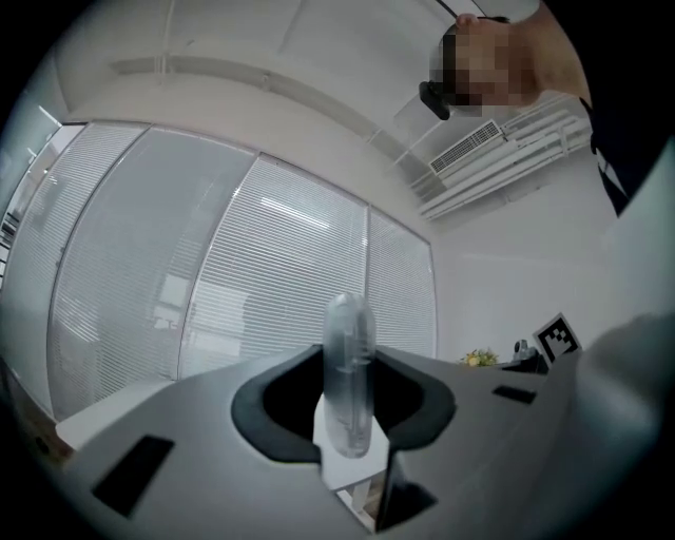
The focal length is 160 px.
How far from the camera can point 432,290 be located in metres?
1.652

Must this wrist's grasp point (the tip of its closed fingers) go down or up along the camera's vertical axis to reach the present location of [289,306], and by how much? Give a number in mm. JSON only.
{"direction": "down", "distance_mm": 151}

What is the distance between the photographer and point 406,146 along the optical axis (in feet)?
5.042

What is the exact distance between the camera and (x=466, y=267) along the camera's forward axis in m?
1.554

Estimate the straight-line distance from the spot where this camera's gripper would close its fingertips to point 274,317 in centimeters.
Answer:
81.1

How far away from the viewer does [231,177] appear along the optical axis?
0.830m

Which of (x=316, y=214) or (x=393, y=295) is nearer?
(x=316, y=214)

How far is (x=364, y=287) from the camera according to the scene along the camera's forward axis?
1166 millimetres

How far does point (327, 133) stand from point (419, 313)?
208.4 centimetres

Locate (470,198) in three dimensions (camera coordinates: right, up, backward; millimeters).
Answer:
(1546, 836, -1443)

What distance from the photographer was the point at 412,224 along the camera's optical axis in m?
1.717

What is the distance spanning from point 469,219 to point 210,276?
2.598 meters

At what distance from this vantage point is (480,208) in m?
1.526

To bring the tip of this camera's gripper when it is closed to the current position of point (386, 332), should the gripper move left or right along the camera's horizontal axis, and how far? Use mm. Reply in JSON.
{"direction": "right", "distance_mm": 372}

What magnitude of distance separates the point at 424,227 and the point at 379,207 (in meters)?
0.814

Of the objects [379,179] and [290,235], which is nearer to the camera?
[290,235]

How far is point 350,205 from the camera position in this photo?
1.306m

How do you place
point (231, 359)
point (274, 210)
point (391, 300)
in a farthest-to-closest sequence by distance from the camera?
point (391, 300), point (274, 210), point (231, 359)

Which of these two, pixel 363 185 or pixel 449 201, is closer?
pixel 363 185

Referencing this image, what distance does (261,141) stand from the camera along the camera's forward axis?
970 millimetres

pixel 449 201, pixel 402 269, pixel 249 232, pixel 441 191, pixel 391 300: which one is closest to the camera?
pixel 249 232

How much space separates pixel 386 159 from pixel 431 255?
1.389 metres

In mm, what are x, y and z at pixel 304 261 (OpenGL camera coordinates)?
(-212, 59, -981)

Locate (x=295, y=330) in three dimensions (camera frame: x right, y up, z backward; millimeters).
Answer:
(-239, -341, -850)

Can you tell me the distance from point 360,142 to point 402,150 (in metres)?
0.583

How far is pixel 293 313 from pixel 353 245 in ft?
2.210

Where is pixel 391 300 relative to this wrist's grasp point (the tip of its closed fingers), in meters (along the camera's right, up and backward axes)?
(0.441, -0.196, -1.169)
